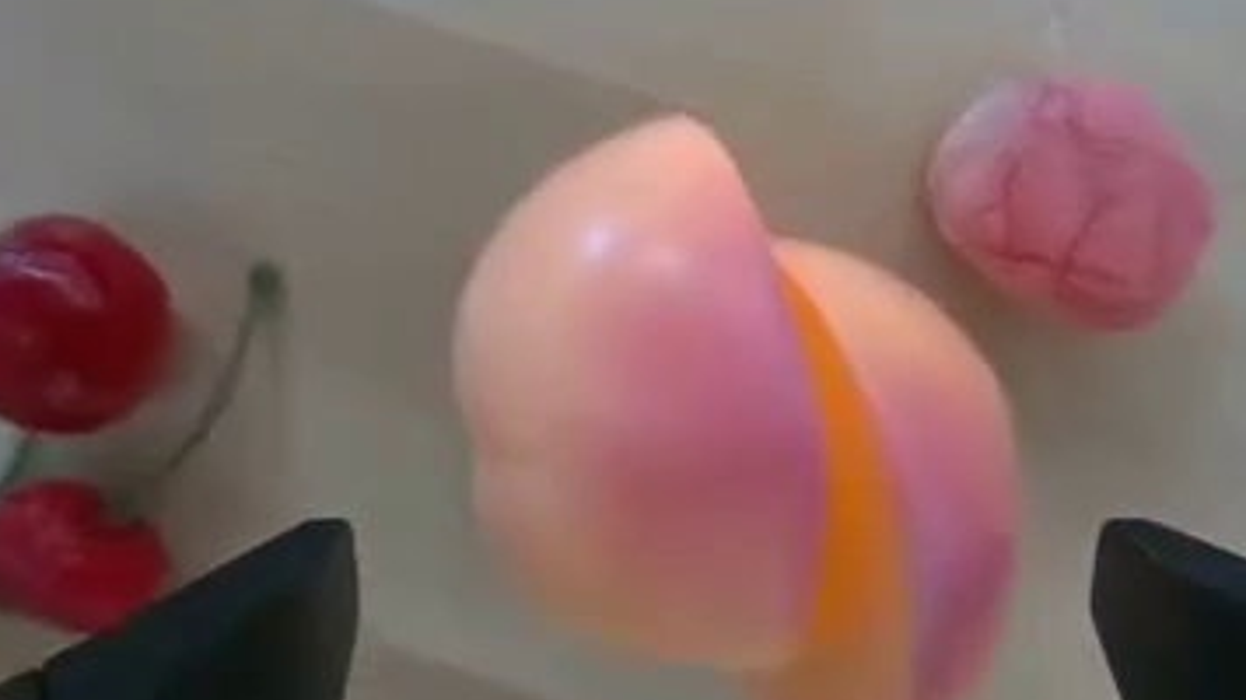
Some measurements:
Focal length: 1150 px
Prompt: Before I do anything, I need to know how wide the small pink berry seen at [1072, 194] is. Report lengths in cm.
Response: 2.9 centimetres

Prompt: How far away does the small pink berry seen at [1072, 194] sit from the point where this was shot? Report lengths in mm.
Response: 111 millimetres

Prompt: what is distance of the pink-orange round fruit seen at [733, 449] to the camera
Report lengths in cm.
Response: 10.2 centimetres

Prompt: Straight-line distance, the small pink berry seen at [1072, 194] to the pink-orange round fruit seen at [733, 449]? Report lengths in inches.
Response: 1.7 inches

